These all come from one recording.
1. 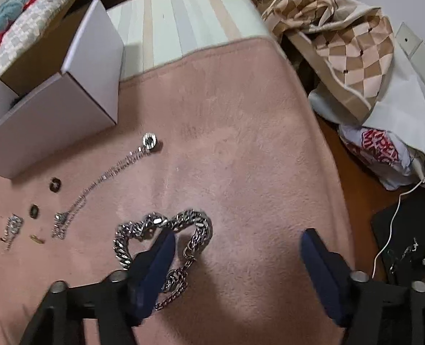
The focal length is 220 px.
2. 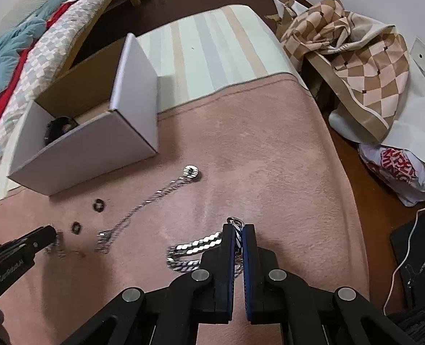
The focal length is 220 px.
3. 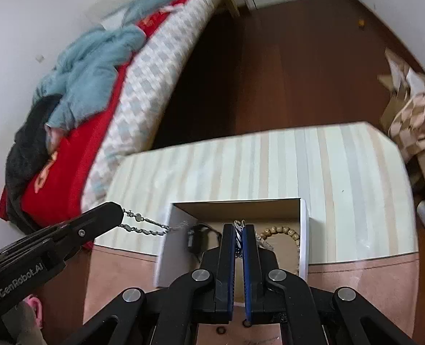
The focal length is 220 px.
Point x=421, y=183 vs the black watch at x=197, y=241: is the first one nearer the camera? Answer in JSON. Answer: {"estimate": false}
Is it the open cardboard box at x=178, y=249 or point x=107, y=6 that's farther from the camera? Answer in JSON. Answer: {"estimate": "point x=107, y=6"}
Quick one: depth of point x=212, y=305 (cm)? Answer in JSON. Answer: {"estimate_cm": 6.7}
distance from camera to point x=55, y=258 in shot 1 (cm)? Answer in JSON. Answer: {"estimate_cm": 14.5}
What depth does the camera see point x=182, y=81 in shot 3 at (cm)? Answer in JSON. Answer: {"estimate_cm": 145.7}
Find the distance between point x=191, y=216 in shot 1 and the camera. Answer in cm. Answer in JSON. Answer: {"estimate_cm": 13.6}
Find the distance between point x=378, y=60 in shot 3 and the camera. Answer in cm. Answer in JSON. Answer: {"estimate_cm": 83.8}
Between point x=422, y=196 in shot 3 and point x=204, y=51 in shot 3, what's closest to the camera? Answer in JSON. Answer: {"estimate": "point x=422, y=196 in shot 3"}
